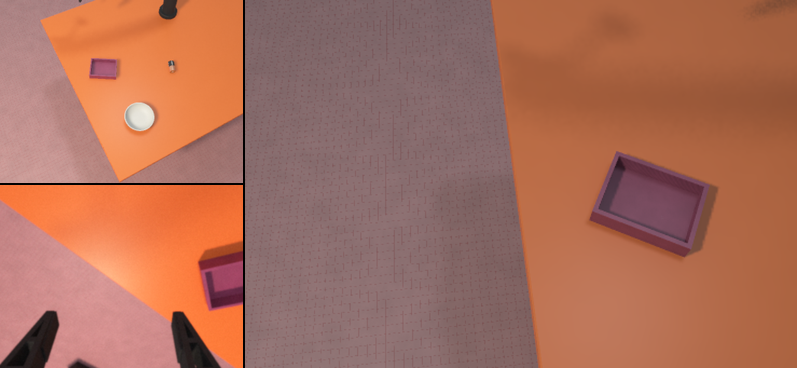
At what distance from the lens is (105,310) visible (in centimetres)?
138.5

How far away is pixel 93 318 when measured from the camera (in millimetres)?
1423

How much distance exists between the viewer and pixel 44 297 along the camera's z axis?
4.430 ft

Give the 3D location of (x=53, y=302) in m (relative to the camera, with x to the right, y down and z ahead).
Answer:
(-0.360, 0.137, 1.370)

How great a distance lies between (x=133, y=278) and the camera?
42.8cm

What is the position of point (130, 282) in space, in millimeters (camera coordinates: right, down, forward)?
(15, 10, 433)

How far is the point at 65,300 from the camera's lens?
4.445 feet

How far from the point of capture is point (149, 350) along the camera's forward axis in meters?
1.563

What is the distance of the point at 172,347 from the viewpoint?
1535mm

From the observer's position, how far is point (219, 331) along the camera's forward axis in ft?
1.616

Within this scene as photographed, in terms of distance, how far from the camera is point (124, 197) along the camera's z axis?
347 mm
